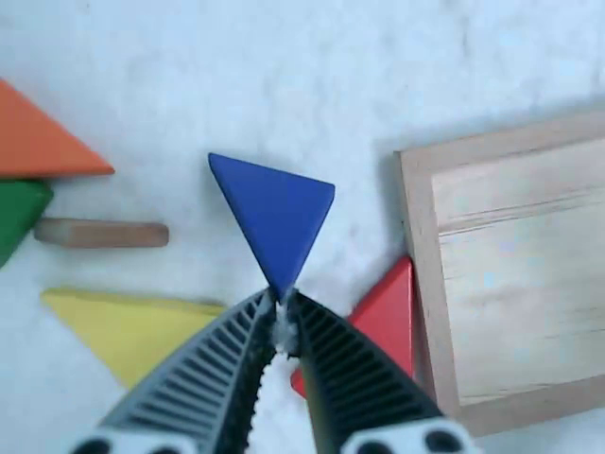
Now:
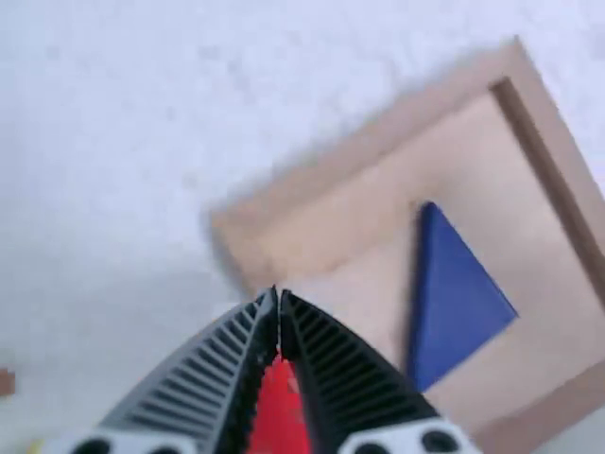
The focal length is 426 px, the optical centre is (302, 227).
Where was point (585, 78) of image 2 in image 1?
out of view
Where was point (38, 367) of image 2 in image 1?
[190, 231]
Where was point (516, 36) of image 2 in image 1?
out of view
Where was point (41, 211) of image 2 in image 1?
[235, 90]
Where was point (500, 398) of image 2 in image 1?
[566, 371]
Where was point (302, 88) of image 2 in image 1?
[508, 50]
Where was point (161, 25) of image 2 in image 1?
out of view
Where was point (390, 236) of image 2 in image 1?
[534, 211]
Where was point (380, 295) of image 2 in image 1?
[505, 259]
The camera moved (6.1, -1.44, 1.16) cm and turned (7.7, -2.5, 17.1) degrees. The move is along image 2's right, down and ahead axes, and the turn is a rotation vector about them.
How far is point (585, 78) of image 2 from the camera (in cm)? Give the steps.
Same point in image 1: out of view, so can't triangulate
Depth ≈ 14.8 cm
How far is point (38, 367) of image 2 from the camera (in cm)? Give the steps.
Same point in image 1: (190, 231)
Lens distortion: small
Corrected for the turn = (190, 231) rotated by (-7.7, 2.5, -17.1) degrees = (223, 318)
Parallax in x = 223 - 38 = 185 px
Pixels from centre = 223 - 302 = -79 px
Depth = (focal length × move right - pixels from centre × move ahead) / parallax = (426 × 6.1 - (-79) × 1.16) / 185 = (2598.6 - (-91.64)) / 185 = 2690.24 / 185 = 14.5 cm
